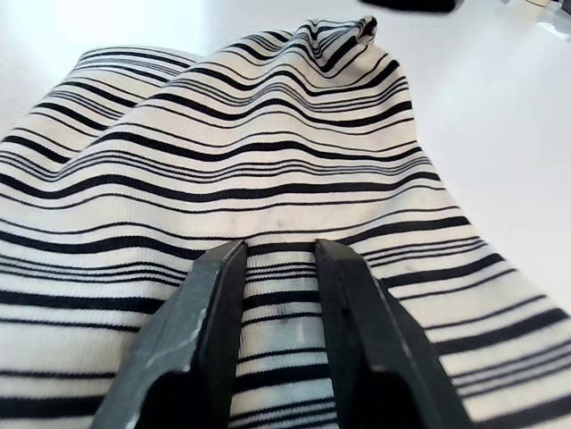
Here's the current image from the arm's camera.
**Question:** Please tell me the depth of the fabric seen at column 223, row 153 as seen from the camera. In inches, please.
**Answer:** 4.9 inches

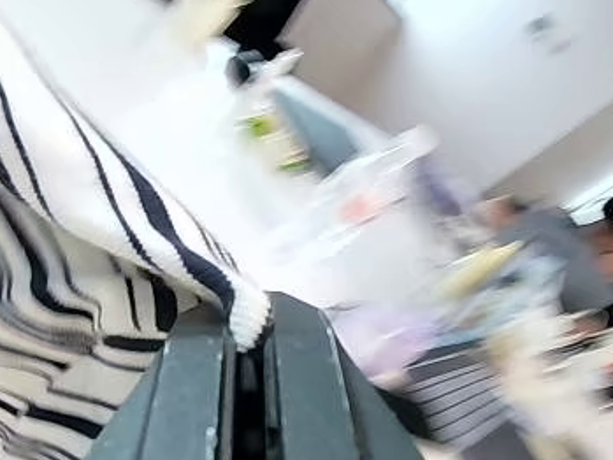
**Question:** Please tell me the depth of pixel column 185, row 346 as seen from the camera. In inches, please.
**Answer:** 2.9 inches

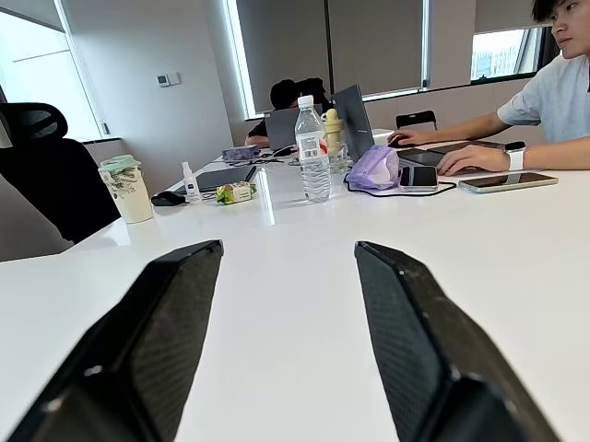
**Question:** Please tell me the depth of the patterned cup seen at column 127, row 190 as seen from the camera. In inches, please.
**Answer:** 25.2 inches

